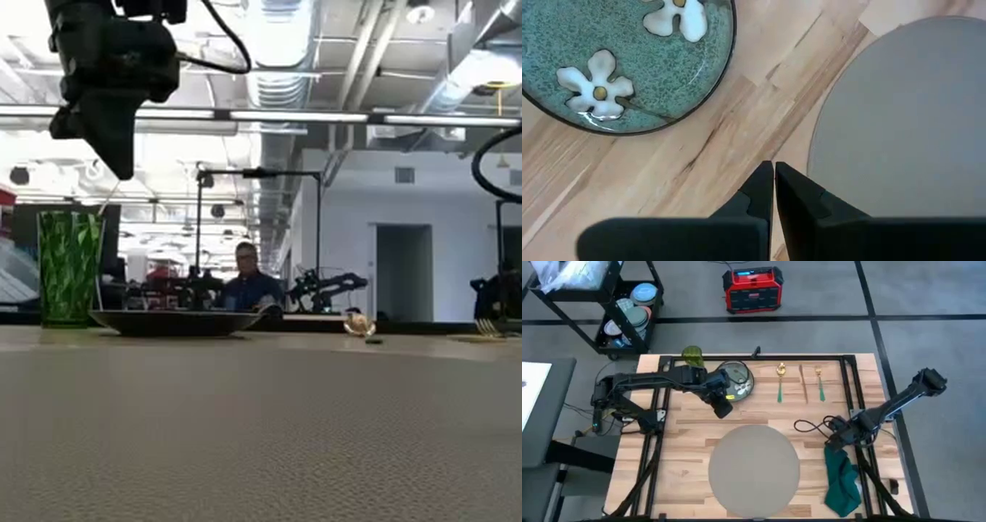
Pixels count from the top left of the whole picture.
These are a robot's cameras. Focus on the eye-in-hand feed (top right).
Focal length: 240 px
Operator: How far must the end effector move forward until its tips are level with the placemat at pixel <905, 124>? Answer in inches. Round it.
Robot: About 7 inches.
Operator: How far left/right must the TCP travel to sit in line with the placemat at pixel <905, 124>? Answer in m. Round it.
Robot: Maybe 0.17 metres right.
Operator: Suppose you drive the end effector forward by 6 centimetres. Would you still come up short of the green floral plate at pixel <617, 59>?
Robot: Yep.
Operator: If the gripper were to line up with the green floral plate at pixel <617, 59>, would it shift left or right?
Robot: From what I can see, left.
